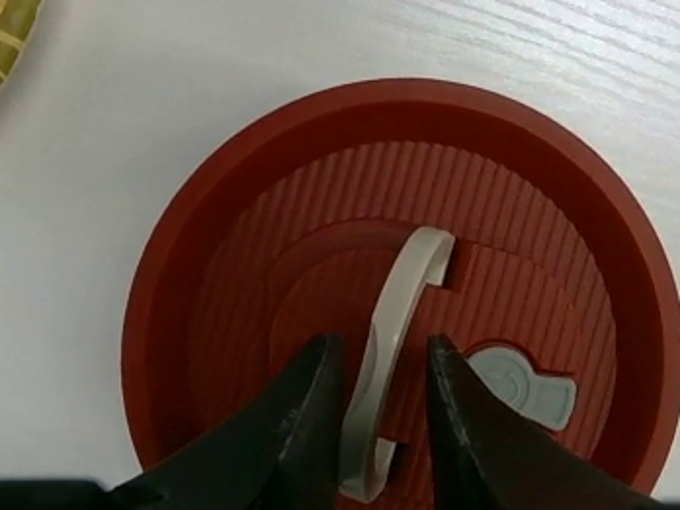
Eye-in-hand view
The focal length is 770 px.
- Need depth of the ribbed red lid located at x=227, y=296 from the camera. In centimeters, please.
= 16.2
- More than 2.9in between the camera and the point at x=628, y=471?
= Yep
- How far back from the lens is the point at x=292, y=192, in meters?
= 0.161
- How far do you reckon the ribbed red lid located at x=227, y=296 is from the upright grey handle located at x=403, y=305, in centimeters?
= 4.0
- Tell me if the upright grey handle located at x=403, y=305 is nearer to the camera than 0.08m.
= Nope
